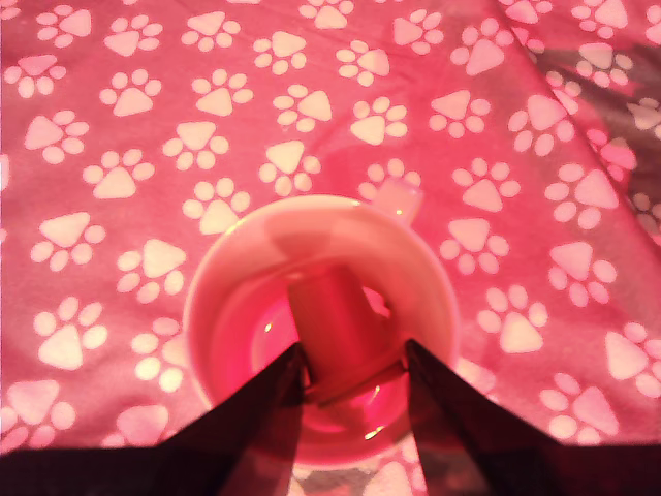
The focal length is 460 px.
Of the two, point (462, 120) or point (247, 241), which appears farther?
point (462, 120)

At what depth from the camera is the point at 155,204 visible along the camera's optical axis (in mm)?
237

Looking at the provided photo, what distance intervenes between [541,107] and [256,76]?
0.16m

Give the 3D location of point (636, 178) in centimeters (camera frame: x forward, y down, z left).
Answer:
(25.1, -4.0, -16.3)

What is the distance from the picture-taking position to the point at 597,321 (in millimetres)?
219

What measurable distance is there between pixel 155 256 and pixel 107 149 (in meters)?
0.07

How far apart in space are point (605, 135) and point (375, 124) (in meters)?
0.13

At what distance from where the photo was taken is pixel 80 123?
9.99 inches

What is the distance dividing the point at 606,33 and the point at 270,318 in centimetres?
27.0

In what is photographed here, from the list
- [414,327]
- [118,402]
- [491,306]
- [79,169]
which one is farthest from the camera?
[79,169]

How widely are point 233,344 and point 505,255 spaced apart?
139 millimetres

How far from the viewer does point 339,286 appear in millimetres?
124

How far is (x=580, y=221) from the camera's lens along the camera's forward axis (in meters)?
0.23

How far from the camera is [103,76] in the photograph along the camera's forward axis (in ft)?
0.87

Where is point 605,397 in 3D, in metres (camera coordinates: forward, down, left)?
(0.206, 0.064, -0.120)

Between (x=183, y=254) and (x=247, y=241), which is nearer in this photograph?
(x=247, y=241)

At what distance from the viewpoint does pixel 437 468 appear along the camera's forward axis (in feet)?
0.31

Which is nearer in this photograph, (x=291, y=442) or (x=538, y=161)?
(x=291, y=442)

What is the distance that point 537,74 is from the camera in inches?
10.10

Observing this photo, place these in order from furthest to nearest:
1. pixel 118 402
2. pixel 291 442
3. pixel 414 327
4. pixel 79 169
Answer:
pixel 79 169, pixel 118 402, pixel 414 327, pixel 291 442

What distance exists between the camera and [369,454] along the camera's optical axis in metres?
0.13

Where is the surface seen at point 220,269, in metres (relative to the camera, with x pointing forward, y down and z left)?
(0.150, 0.005, 0.036)

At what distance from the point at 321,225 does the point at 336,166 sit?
0.09 m
